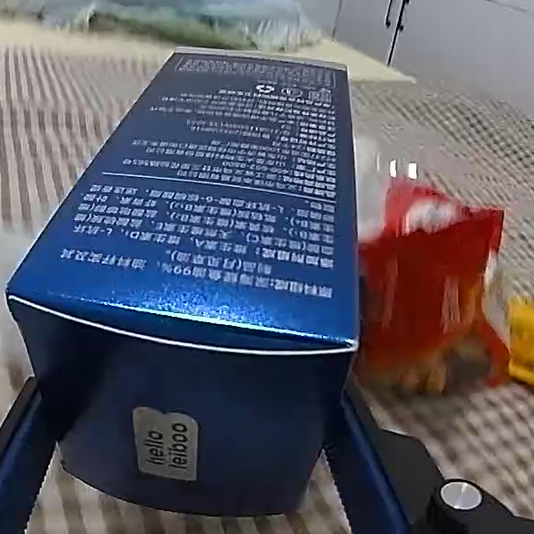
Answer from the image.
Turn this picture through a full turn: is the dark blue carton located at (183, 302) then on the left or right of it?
left
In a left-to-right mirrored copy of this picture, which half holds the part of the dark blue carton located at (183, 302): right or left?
right
